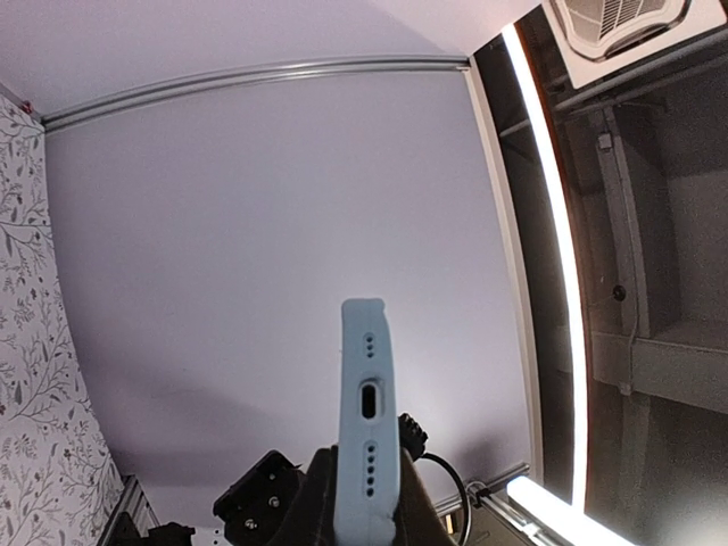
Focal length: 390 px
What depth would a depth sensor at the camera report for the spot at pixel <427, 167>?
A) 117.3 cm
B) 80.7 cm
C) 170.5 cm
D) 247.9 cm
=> B
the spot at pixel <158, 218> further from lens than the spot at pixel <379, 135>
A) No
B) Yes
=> A
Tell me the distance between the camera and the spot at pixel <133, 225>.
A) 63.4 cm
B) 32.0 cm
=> A
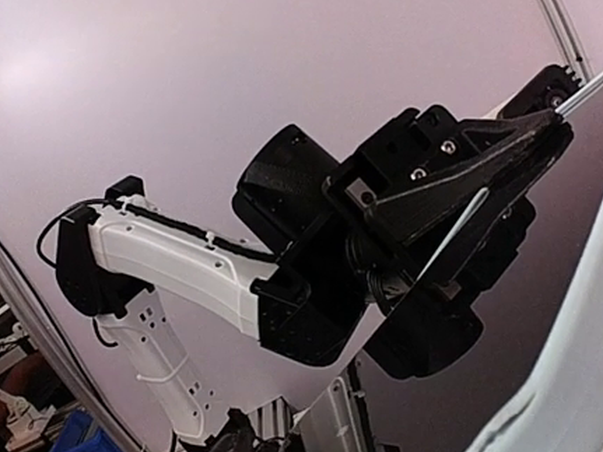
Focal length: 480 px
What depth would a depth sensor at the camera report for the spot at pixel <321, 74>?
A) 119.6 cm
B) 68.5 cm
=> B
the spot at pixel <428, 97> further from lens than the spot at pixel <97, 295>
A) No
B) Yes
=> B
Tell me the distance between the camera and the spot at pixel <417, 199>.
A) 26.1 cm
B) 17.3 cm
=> B
